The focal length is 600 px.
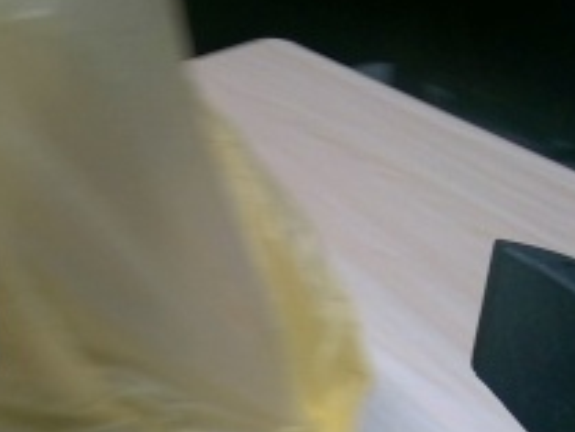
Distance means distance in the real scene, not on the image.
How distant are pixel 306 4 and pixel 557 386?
5.344 ft

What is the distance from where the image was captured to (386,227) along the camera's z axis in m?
0.445

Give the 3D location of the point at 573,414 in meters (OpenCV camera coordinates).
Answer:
(0.038, 0.027, 0.089)

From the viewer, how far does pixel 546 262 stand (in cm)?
9.6

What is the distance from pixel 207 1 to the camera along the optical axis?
1.428 metres

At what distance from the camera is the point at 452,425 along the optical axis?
31.5 centimetres

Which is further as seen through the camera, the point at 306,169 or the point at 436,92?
the point at 436,92

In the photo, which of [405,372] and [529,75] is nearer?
[405,372]

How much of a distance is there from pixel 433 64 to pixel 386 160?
1404mm

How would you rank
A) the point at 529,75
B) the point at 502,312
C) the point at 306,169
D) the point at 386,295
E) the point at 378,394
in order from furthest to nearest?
the point at 529,75
the point at 306,169
the point at 386,295
the point at 378,394
the point at 502,312

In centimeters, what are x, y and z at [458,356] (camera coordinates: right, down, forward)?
(9.1, 7.7, 35.1)

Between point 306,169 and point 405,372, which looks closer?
point 405,372

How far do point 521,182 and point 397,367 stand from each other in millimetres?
214

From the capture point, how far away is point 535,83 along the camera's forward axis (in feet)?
5.562

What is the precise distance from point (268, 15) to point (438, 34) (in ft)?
1.657

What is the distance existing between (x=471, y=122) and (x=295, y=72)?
4.272 ft

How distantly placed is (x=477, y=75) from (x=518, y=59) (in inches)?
4.80

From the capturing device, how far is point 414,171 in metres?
0.504

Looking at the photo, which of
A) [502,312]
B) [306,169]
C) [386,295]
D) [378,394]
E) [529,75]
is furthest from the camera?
[529,75]

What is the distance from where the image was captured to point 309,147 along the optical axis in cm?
54.0

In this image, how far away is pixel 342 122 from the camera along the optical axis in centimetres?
57.4

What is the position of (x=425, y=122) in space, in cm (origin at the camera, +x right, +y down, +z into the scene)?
(12.0, -8.4, 57.2)

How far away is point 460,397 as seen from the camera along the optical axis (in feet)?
1.081
